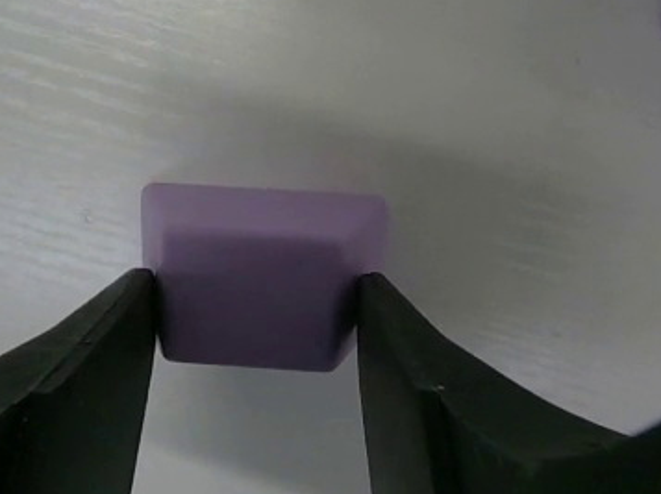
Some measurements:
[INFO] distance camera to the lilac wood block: 13.7cm
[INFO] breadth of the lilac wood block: 3.9cm
